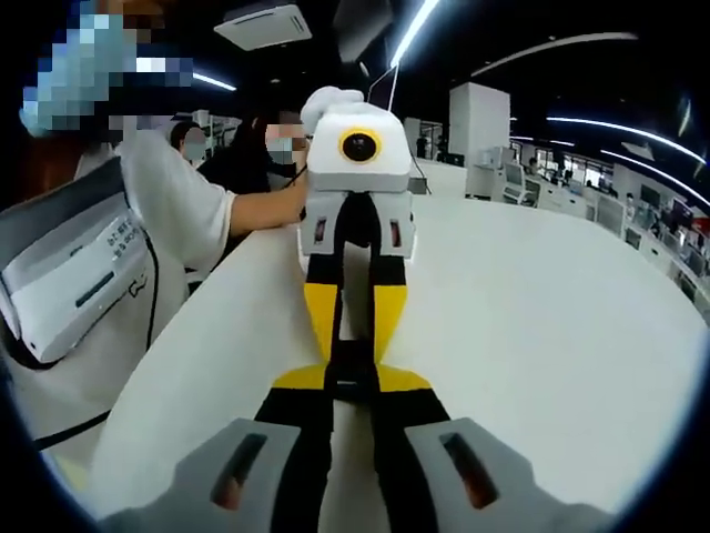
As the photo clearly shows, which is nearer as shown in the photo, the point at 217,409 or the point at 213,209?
the point at 217,409

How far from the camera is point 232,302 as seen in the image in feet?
0.680

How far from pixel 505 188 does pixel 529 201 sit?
0.524 m

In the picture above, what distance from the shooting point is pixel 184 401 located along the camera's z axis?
106 mm

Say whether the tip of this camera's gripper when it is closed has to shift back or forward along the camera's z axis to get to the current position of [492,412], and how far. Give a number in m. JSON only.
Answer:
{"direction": "back", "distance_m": 0.022}

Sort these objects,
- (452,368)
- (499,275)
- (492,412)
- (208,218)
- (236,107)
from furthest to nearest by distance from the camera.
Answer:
(236,107), (208,218), (499,275), (452,368), (492,412)

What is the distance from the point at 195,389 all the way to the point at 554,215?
0.947m

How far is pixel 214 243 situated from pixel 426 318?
34.4cm

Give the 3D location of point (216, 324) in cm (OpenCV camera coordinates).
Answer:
(-12.3, 5.4, 17.7)

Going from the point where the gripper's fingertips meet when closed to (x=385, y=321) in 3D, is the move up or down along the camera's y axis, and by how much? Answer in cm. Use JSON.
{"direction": "up", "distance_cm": 2.0}

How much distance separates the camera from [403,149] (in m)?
0.151

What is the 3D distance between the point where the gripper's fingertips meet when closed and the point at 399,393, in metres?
0.046

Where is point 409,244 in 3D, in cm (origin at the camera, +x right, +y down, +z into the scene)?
(4.0, -1.4, 16.7)

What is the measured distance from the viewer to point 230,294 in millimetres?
218

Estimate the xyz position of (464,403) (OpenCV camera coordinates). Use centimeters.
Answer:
(6.8, 8.7, 11.5)

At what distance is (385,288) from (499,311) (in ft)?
0.423

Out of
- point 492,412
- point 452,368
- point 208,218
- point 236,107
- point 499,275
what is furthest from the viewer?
point 236,107

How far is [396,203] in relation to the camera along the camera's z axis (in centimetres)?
18.1

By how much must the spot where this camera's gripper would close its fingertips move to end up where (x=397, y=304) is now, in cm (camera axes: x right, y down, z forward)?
(1.6, -3.0, 1.9)

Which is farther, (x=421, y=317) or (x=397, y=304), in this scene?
(x=421, y=317)

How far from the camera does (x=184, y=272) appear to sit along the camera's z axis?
317 mm

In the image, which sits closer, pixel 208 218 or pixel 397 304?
pixel 397 304

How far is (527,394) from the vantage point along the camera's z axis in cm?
11.0

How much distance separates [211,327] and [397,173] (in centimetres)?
20.1

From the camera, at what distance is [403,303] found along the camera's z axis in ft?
0.481

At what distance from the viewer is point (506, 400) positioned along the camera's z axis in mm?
111

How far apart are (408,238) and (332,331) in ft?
0.282
